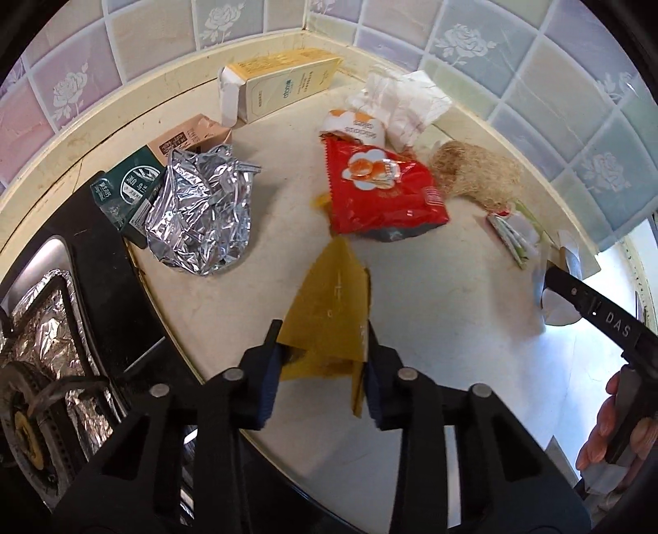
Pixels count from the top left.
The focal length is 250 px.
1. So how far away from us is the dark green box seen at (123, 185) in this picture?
Approx. 0.13 meters.
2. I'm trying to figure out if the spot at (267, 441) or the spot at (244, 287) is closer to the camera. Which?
The spot at (267, 441).
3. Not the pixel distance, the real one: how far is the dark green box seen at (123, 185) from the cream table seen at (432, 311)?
Approx. 0.24 meters.
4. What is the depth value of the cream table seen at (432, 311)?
Approx. 0.17 meters.
